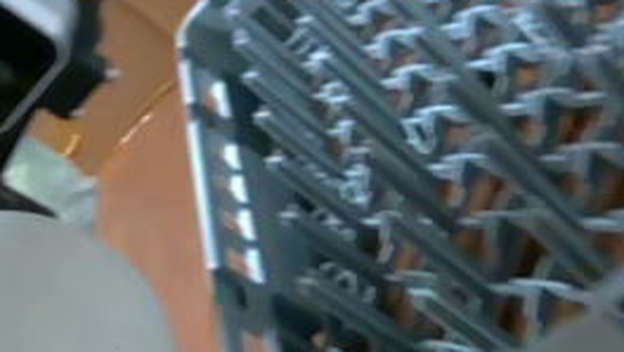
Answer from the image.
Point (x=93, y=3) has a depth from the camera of 0.22 metres.
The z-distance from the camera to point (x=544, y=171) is 0.43 metres.
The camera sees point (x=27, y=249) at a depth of 0.12 metres.
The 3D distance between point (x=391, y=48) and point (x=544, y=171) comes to 0.19 metres.
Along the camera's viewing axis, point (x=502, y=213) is 0.41 metres out.
